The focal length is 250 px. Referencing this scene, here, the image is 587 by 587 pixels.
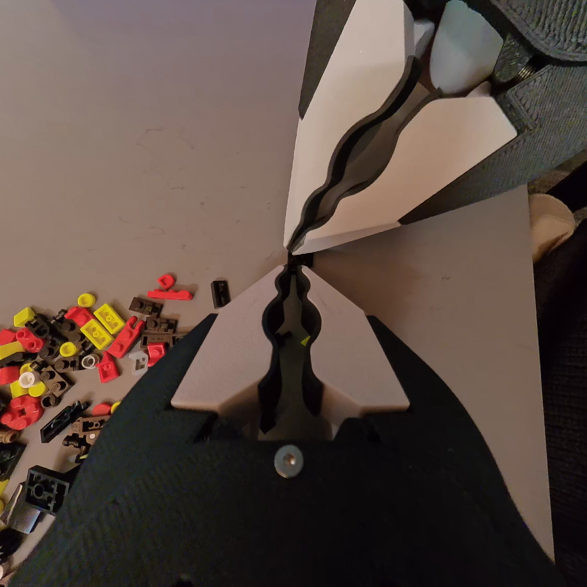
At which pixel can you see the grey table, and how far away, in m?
(127, 127), 0.164 m

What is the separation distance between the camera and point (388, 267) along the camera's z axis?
0.160 metres

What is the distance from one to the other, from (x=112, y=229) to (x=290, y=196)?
0.369ft

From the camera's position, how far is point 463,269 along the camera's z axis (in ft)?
0.538

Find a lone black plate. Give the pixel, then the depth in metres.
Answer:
(220, 292), 0.146 metres

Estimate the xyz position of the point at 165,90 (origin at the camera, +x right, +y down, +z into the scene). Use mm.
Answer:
(-89, -141, 171)

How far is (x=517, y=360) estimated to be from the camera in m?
0.155

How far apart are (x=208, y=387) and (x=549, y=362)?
0.683ft

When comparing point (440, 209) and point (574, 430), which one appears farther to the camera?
point (574, 430)

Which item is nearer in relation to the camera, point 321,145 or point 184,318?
point 321,145

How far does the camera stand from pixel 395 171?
91 mm

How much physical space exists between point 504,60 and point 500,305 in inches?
5.62

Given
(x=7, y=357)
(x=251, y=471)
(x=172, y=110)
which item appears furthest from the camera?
(x=172, y=110)

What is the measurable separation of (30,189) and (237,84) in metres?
0.151

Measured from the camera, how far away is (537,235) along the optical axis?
0.695ft

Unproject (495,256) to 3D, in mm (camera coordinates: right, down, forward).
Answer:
(137, -25, 168)

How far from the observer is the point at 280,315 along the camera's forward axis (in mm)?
109

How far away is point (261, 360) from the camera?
3.02 inches

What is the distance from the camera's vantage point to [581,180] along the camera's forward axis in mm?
269
